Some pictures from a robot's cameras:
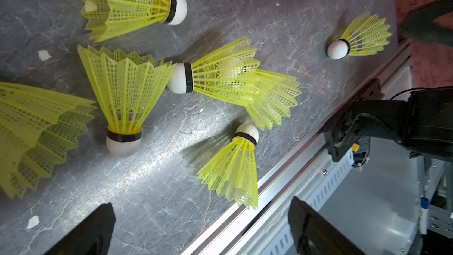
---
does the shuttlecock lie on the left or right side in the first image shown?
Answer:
left
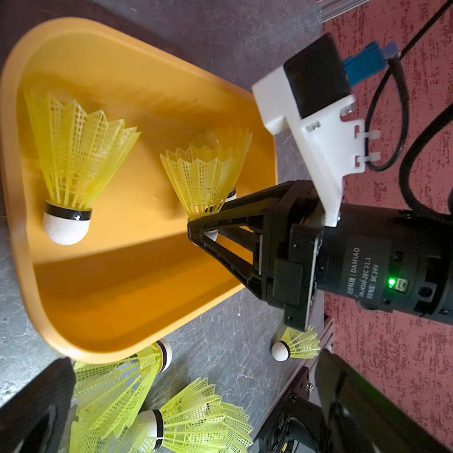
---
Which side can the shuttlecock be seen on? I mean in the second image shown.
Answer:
right
